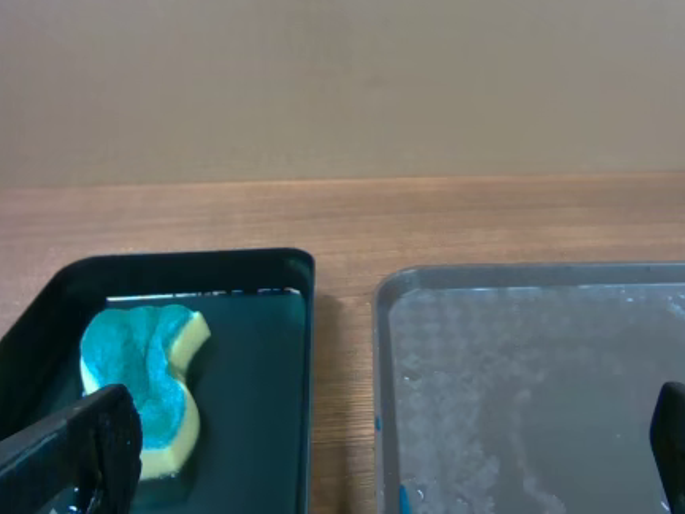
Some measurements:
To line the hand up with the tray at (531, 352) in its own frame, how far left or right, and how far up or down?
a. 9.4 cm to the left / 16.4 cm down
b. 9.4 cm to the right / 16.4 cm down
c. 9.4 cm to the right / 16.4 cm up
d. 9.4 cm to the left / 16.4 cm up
b
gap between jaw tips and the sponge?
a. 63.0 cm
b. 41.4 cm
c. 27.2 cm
c
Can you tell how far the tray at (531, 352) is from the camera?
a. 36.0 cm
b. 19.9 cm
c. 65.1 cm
a
